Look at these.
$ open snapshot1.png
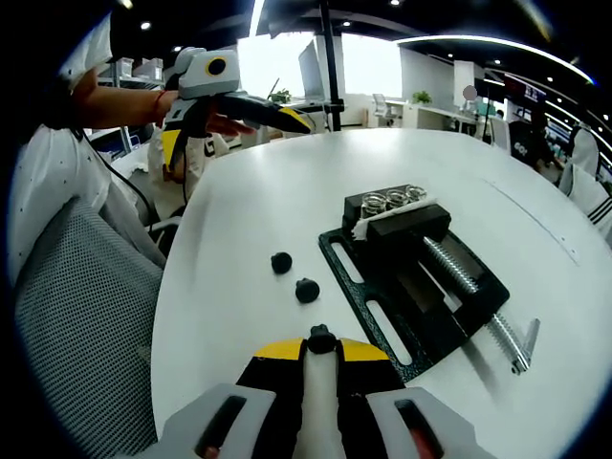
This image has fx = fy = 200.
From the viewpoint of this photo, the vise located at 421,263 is 147 mm away.
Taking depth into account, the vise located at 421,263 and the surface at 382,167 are 262 mm apart.
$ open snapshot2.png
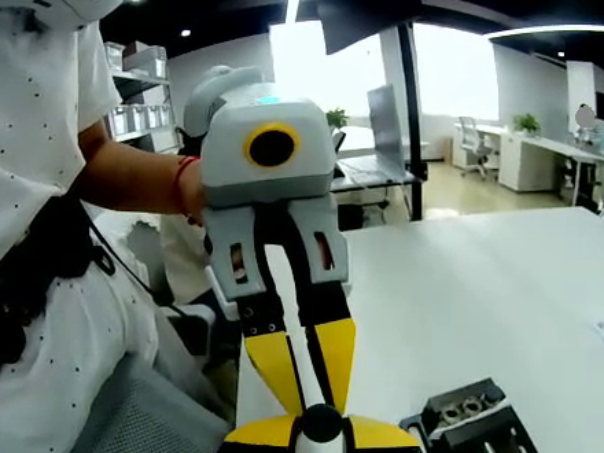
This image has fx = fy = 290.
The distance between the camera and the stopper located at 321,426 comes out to 94 mm.
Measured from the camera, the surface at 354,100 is 4048 mm away.
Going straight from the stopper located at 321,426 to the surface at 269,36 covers 4695 mm.
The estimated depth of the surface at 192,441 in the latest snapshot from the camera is 234 mm.
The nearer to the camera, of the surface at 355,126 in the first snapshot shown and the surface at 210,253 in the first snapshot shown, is the surface at 210,253 in the first snapshot shown.
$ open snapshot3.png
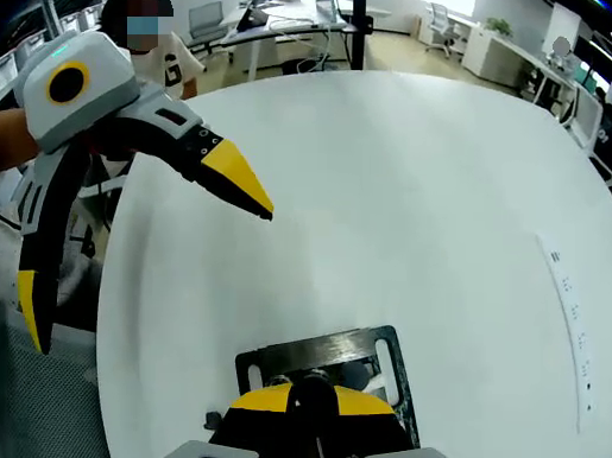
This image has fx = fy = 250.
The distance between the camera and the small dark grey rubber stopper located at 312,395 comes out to 98 mm.
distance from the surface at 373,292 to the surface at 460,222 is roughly 142 mm
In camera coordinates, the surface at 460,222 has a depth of 254 mm.
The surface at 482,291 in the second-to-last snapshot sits 432 mm from the camera.
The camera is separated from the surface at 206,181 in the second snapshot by 156 mm.
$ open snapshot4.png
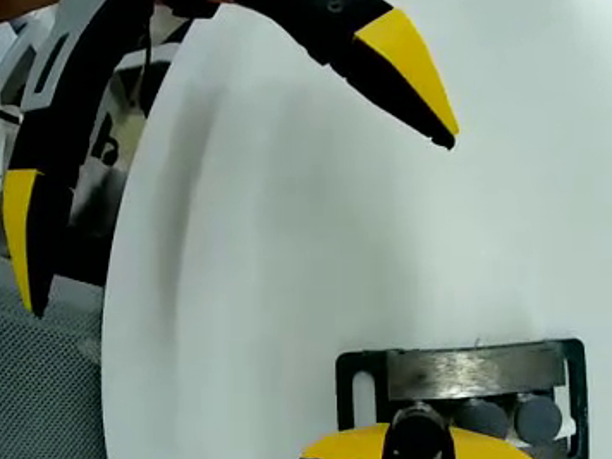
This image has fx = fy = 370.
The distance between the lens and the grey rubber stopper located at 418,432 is 108 mm.
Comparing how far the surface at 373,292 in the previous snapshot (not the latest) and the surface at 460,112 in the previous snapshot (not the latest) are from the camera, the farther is the surface at 460,112 in the previous snapshot (not the latest).
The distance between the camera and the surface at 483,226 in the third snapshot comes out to 251 mm.
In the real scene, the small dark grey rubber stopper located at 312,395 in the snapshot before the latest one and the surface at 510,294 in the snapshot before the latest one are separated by 247 mm, point to point.
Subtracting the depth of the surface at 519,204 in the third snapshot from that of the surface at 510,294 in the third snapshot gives -67 mm.
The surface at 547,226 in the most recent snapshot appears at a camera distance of 184 mm.
